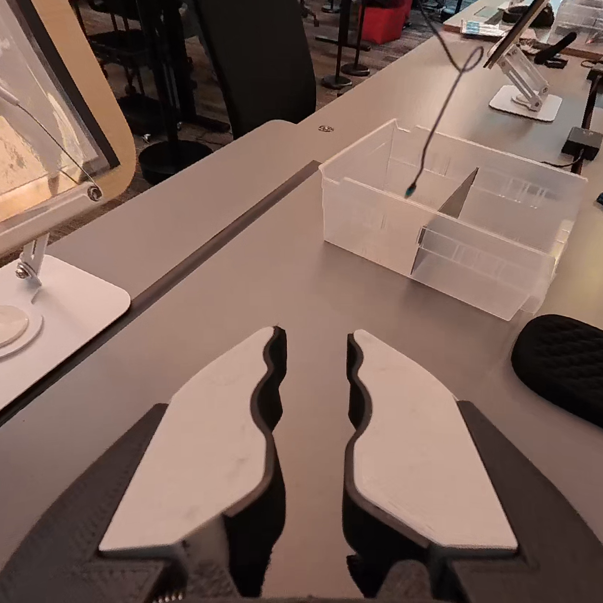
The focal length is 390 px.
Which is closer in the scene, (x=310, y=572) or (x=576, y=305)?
(x=310, y=572)

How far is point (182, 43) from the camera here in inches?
94.95

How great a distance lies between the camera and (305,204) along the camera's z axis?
63.0 centimetres

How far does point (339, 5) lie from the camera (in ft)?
17.38

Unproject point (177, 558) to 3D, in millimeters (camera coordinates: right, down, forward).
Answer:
(-20, 42, 58)

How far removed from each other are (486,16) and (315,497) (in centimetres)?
220.8

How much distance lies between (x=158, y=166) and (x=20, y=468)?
1993mm

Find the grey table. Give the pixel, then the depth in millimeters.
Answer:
(236,298), 467 millimeters

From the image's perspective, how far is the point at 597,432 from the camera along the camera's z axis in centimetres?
35.0

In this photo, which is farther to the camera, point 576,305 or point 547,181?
point 547,181

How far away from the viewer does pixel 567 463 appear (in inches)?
12.79

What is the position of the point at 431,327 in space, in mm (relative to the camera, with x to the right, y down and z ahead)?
(152, 34, 447)

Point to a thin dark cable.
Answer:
(439,117)

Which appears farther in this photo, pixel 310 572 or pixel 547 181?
pixel 547 181

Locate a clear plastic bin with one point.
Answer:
(452, 217)

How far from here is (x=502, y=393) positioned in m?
0.38

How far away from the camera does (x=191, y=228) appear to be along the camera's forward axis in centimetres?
56.7

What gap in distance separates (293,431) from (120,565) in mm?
294

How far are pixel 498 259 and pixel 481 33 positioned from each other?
159.5cm

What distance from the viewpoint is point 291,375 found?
38.6cm
